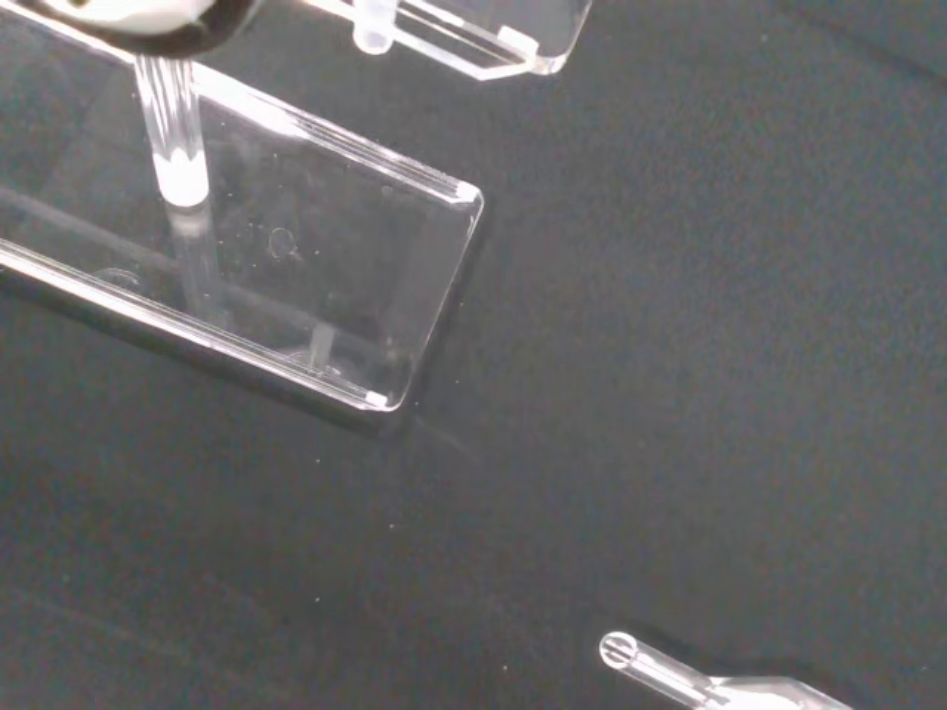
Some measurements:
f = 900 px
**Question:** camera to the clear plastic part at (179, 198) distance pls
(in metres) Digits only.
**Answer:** 0.319

